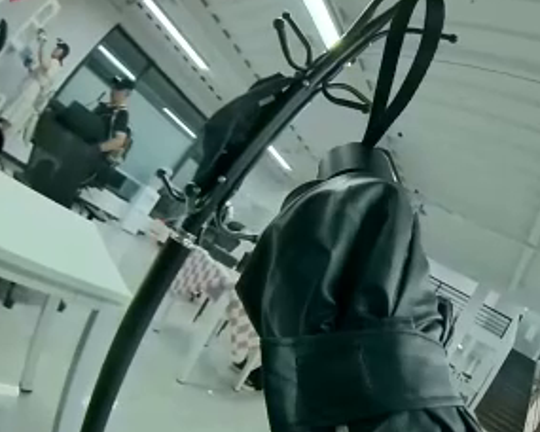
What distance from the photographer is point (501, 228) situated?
2.51m

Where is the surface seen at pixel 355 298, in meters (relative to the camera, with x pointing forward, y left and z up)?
(0.077, -0.023, -0.023)

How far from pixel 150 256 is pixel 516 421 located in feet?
23.70

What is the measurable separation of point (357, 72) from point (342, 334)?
9.716ft

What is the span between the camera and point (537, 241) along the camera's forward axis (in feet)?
6.83

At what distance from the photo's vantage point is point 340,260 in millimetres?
85

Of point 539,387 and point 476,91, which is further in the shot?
point 539,387

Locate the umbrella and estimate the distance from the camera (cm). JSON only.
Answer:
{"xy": [353, 332], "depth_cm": 7.2}

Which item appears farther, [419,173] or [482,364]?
[482,364]

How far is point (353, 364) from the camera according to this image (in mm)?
67

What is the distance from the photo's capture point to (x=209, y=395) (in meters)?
1.79

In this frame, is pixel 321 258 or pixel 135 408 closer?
pixel 321 258

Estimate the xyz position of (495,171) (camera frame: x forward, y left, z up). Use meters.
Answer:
(2.084, -1.917, 0.533)

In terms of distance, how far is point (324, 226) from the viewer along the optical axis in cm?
9.0

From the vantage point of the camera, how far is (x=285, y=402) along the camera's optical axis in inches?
2.97

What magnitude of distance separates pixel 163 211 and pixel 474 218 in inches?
198.47

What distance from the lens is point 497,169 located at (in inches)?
80.76
